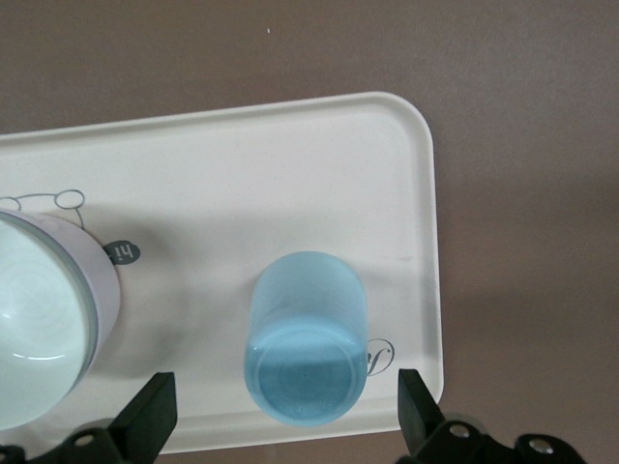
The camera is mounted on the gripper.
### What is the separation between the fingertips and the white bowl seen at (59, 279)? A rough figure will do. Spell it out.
Twelve centimetres

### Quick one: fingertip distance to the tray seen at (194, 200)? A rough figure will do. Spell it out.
Thirteen centimetres

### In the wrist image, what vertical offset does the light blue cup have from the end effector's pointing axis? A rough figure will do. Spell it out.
Up one centimetre

